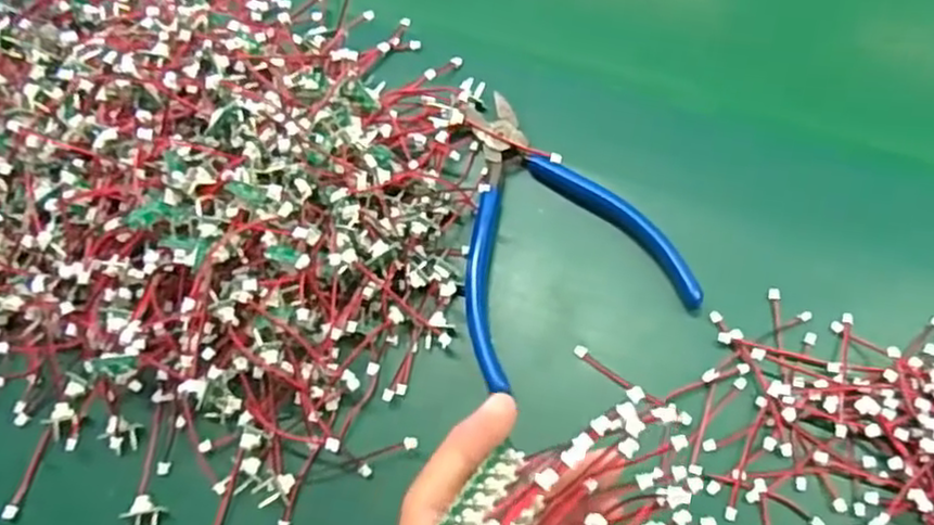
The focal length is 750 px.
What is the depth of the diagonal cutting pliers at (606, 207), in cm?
34.9
